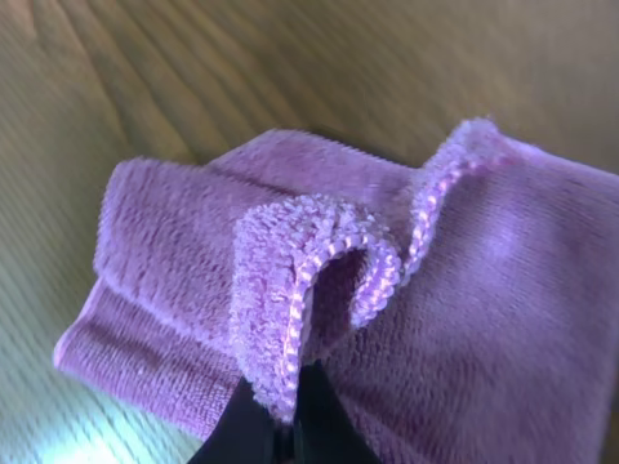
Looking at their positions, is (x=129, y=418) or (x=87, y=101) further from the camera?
(x=87, y=101)

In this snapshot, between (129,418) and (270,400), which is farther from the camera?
(129,418)

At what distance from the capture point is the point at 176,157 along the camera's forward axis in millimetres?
181

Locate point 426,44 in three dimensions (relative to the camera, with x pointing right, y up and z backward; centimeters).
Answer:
(5.2, 8.4, -19.1)

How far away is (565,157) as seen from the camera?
0.18m

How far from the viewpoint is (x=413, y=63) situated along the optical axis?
0.19m

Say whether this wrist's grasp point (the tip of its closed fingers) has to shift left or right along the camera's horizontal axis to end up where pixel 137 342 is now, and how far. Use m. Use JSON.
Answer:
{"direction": "left", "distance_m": 0.058}

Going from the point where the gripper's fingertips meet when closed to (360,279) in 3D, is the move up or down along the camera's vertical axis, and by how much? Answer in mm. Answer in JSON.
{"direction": "up", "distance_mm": 24}

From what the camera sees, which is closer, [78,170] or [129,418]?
[129,418]

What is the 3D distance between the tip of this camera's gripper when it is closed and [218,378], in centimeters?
6.3

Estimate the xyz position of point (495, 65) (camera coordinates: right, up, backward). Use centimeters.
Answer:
(8.1, 7.3, -18.8)

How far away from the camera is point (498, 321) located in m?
0.15

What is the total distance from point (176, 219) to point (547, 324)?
141 mm

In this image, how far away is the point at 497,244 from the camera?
6.34 inches

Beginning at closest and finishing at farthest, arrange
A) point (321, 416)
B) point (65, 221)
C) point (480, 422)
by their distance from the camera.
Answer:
point (321, 416), point (480, 422), point (65, 221)

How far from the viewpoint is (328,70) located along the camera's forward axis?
0.621 ft

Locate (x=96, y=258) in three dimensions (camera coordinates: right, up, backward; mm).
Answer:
(-82, -10, -155)

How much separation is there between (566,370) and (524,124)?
0.10 metres

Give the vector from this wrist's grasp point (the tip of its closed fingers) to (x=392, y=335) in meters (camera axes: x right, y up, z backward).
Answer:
(0.037, -0.002, -0.055)

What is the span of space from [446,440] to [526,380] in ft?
0.12

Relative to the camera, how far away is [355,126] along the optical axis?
18.3 centimetres

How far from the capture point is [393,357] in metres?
0.15

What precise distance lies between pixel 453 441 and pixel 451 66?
0.496ft

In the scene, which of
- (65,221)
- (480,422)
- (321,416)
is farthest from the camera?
(65,221)

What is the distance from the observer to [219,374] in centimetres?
15.0

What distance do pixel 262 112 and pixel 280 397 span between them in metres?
0.14

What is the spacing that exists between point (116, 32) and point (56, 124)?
0.05 m
